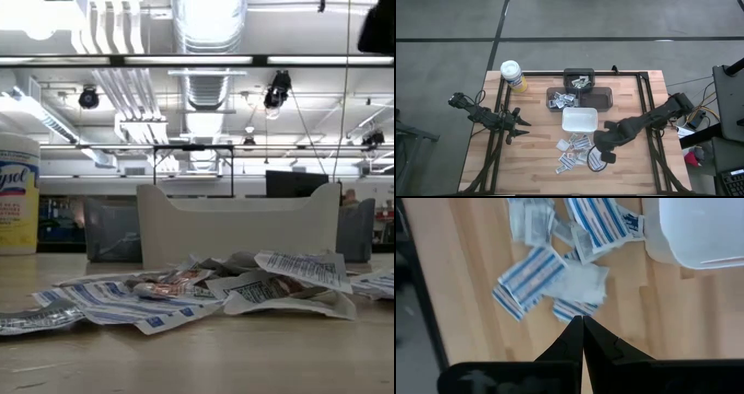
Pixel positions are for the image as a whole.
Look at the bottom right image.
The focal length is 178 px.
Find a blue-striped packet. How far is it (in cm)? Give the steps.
Pixel: (571, 309)
Opposite edges: (552, 308), (591, 315)
Apparent size = sqrt((591 - 552)^2 + (315 - 308)^2) = 40 px
True size: about 5.5 cm
Depth = focal length * true size / apparent size = 178 * 5.5 / 40 = 24.5 cm
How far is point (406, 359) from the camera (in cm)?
28.3
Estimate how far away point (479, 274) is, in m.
0.255
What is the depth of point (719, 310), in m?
0.240
